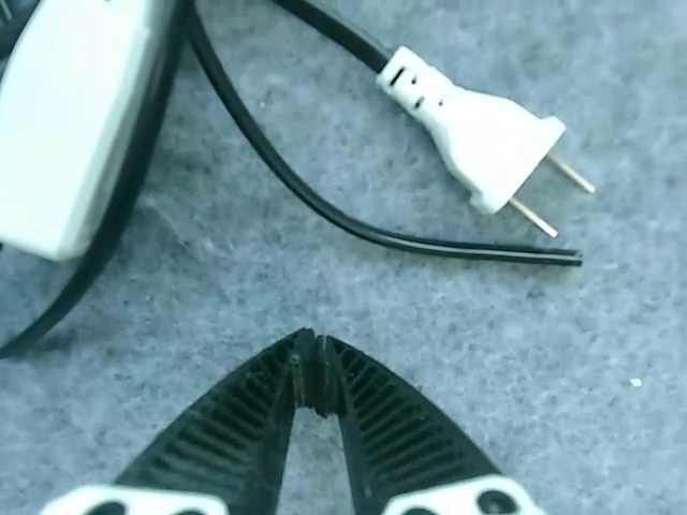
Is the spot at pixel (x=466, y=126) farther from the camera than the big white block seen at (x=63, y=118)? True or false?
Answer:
true
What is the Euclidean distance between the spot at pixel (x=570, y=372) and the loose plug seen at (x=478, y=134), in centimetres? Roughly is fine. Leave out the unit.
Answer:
7
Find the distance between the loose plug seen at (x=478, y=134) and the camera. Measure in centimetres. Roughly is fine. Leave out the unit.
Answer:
11
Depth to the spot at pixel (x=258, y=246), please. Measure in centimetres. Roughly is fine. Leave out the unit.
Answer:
13
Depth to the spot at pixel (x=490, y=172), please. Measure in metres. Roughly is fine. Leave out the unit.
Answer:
0.11
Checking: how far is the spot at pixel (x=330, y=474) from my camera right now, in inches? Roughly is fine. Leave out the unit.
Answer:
5
